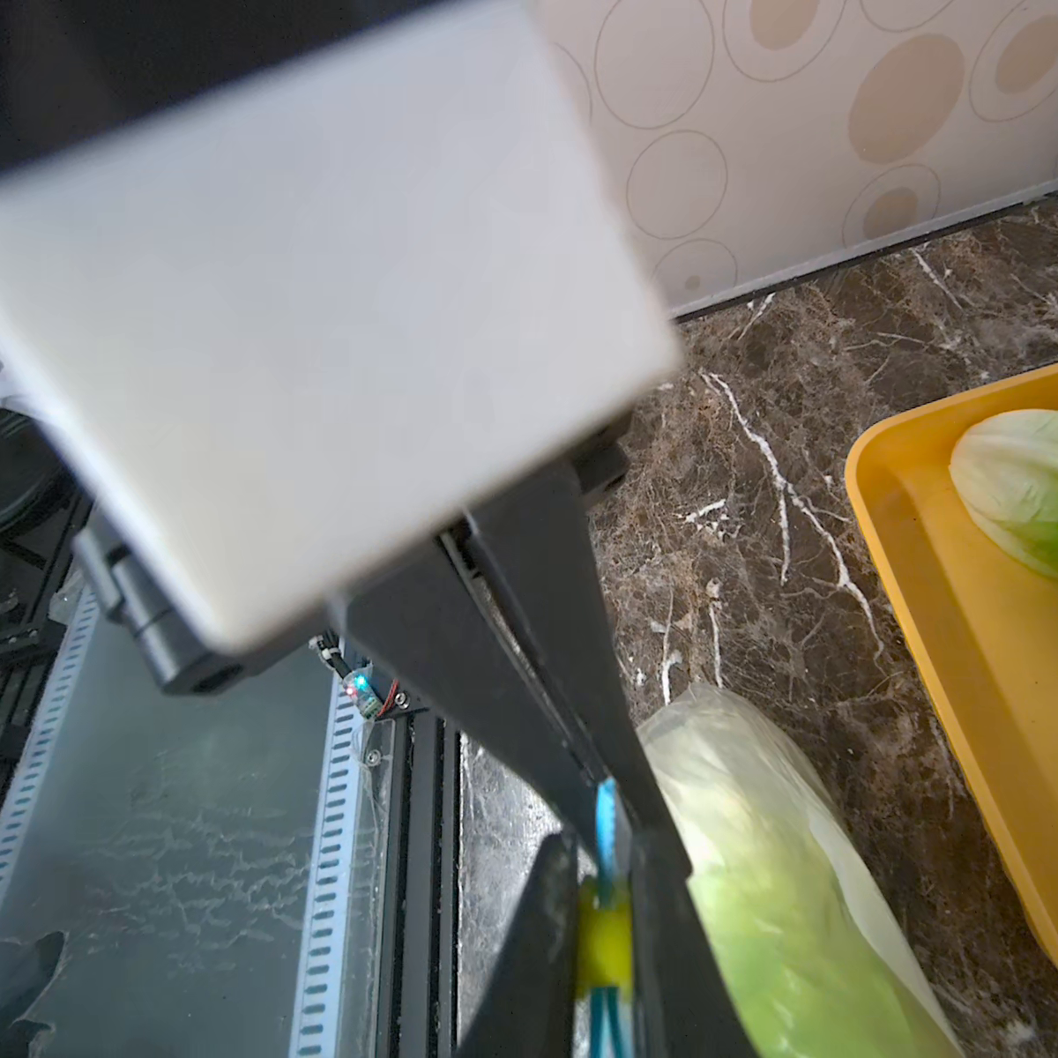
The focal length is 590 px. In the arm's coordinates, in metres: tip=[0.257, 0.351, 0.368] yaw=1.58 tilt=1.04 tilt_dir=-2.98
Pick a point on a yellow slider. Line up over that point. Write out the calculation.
Yellow slider: pixel (603, 940)
Spot straight below the gripper: (605, 862)
Offset right in the picture ≈ 0.003 m
Offset up in the picture ≈ -0.009 m
Picture right, in the arm's axes = (cos(yaw), sin(yaw)) = (cos(1.58), sin(1.58)) = (-0.009, 1.000)
Picture up, in the arm's axes = (-sin(yaw), cos(yaw)) = (-1.000, -0.009)
Move = offset right × picture right + offset up × picture up = 0.003 × (-0.009, 1.000) + (-0.009) × (-1.000, -0.009) = (0.009, 0.003) m
New position = tip + move = (0.257, 0.351) + (0.009, 0.003) = (0.266, 0.354) m
Distance to move = √(0.009² + 0.003²) = 0.009 m
Already lined up (within 0.02 m)? 0.009 < 0.02, so yes
